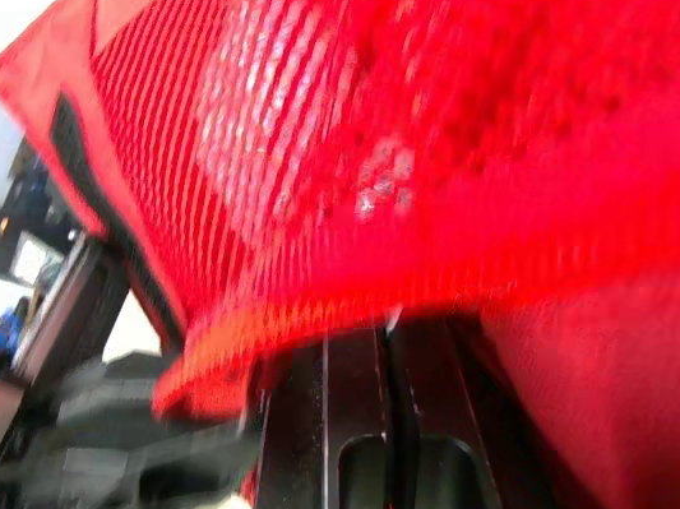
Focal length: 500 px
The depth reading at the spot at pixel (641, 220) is 5.4cm.
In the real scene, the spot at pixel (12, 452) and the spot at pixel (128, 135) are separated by 6.9cm, point to point.
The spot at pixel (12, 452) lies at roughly 9.6cm from the camera.
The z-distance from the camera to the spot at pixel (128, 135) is 10.0cm.
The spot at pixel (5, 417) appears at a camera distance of 9.8cm.
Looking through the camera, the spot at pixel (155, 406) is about 8.2cm away.
